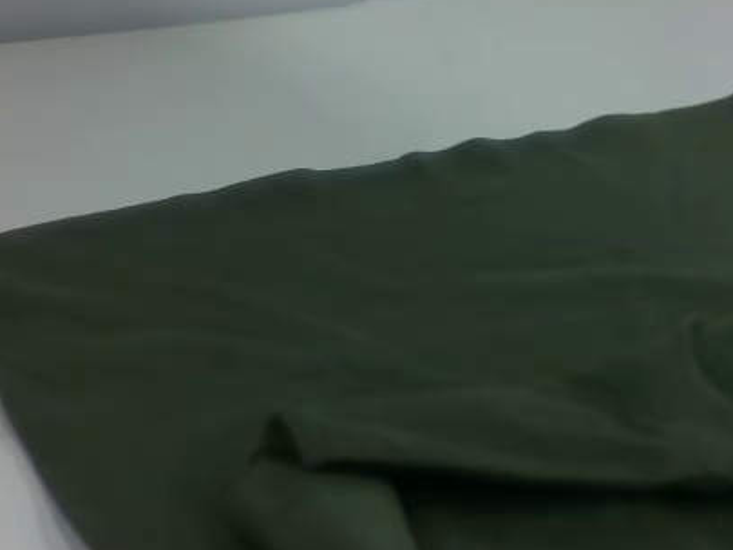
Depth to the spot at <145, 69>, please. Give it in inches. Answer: About 31.5 inches.
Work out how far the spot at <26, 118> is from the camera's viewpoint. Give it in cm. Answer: About 68.6 centimeters.
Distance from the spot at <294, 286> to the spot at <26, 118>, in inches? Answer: About 12.0 inches.
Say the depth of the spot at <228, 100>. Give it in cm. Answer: About 72.6 centimeters.
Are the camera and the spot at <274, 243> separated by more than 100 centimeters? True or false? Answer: False.
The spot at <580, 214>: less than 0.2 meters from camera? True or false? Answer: False.
